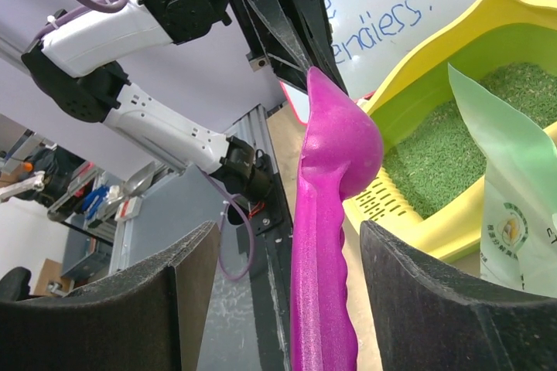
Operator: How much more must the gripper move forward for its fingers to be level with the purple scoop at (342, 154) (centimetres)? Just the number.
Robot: 1.9
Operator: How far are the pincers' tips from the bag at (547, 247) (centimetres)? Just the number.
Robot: 18.4
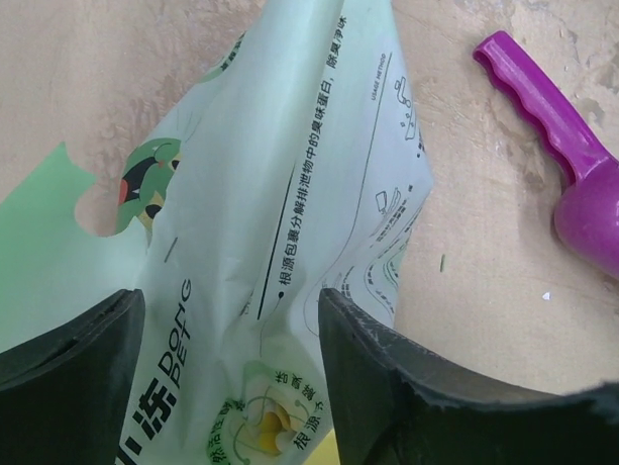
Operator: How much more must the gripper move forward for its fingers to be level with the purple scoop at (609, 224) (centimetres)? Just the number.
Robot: 9.3
